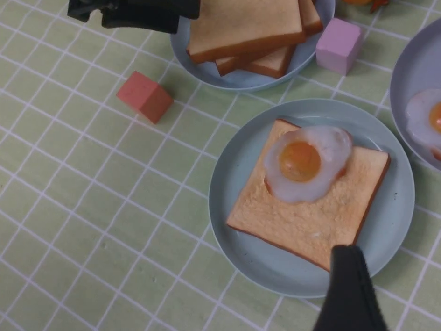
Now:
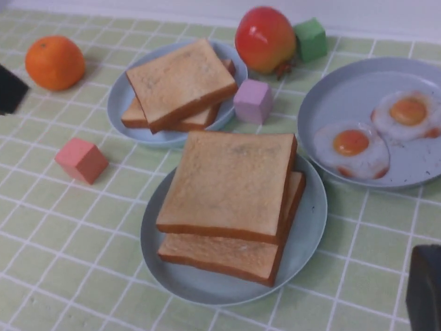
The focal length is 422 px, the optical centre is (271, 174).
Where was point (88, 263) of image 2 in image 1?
[156, 215]
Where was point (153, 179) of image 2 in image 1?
[220, 127]
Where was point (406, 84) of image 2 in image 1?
out of view
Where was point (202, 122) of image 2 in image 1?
[277, 67]
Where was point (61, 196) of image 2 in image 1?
[125, 133]
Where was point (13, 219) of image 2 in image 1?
[78, 151]
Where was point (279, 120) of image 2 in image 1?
[366, 72]
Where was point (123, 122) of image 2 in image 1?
[189, 54]
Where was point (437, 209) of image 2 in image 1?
out of view
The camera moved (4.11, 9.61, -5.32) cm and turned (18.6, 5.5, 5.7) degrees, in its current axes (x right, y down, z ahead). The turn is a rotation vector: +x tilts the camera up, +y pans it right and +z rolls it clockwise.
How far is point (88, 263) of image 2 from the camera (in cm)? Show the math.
In image 1: (156, 215)
Lens distortion: small
Corrected for the turn = (156, 215) rotated by (-18.6, -5.5, -5.7) degrees = (110, 383)
Parallax in y = 383 - 263 = 120 px
Pixels from centre = 383 - 174 = 209 px
Depth = (focal length * move down - pixels from centre * move ahead) / parallax = (422 * 9.61 - 209 * (-5.32)) / 120 = (4055.42 - (-1111.88)) / 120 = 5167.3 / 120 = 43.1 cm
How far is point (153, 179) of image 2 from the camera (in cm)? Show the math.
In image 1: (220, 127)
Lens distortion: small
Corrected for the turn = (220, 127) rotated by (-18.6, -5.5, -5.7) degrees = (179, 274)
Parallax in y = 274 - 179 = 95 px
Pixels from centre = 274 - 174 = 100 px
Depth = (focal length * move down - pixels from centre * move ahead) / parallax = (422 * 9.61 - 100 * (-5.32)) / 95 = (4055.42 - (-532)) / 95 = 4587.42 / 95 = 48.3 cm
